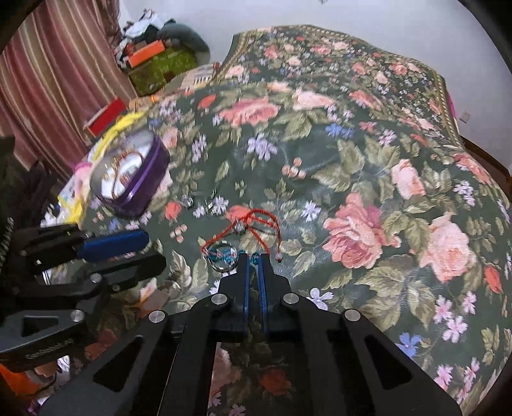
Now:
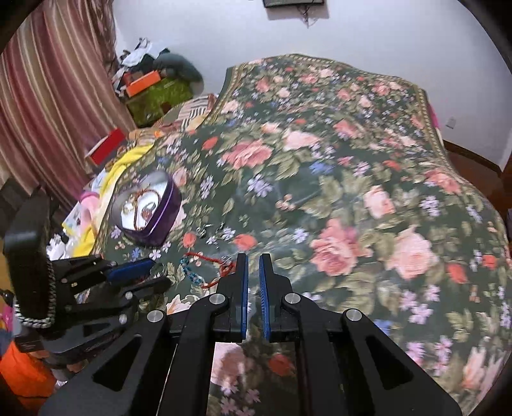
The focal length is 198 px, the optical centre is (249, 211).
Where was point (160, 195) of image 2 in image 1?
[143, 158]
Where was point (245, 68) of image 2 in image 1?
[254, 35]
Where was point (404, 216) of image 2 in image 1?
[436, 200]
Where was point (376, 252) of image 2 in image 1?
[406, 242]
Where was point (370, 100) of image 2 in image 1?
[387, 77]
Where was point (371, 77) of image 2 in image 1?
[388, 55]
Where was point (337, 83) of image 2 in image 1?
[352, 56]
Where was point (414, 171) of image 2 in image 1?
[441, 152]
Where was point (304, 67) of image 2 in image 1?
[317, 38]
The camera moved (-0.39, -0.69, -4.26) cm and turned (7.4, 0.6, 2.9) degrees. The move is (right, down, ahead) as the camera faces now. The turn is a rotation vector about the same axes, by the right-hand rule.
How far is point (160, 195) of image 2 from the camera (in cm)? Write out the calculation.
In image 1: (143, 158)
Lens distortion: too large to triangulate
Depth ≈ 23.2 cm
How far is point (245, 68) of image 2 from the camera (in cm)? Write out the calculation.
In image 1: (254, 35)
Lens distortion: too large to triangulate
Depth ≈ 55.5 cm
